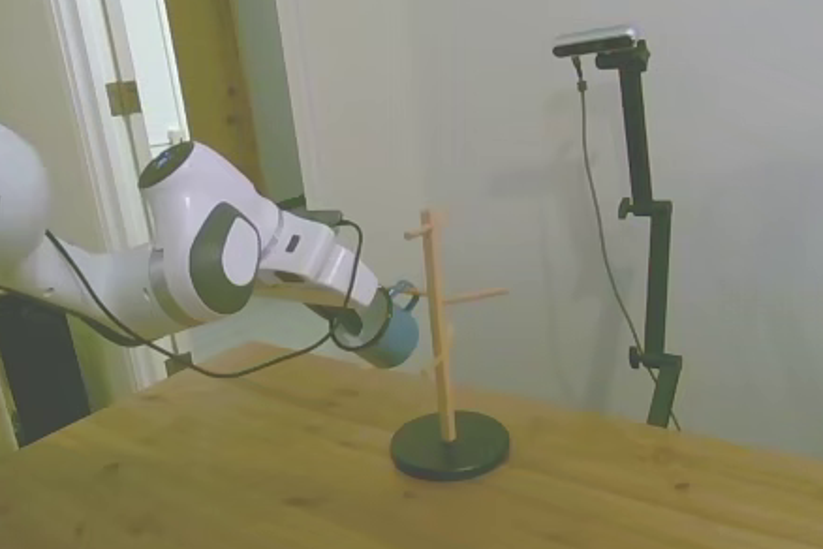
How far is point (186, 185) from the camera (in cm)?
69.6
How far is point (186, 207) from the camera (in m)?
0.692
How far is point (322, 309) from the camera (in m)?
0.897
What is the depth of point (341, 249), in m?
0.787
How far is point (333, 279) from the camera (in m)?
0.775
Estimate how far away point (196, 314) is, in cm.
68.5
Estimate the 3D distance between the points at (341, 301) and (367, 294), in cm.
3.7
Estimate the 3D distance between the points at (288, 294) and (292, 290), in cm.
1.9
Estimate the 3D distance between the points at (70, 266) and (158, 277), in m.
0.085
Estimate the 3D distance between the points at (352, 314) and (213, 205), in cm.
27.6
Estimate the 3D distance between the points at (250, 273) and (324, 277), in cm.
9.4
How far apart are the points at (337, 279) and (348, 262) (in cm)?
2.4
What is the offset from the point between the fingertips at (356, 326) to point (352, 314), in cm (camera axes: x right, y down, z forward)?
-0.5, -1.6, -2.5
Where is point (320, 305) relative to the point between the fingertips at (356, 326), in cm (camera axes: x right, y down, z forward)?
-4.3, -3.0, -5.7
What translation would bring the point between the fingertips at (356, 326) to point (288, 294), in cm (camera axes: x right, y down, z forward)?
-8.0, -4.4, -7.1
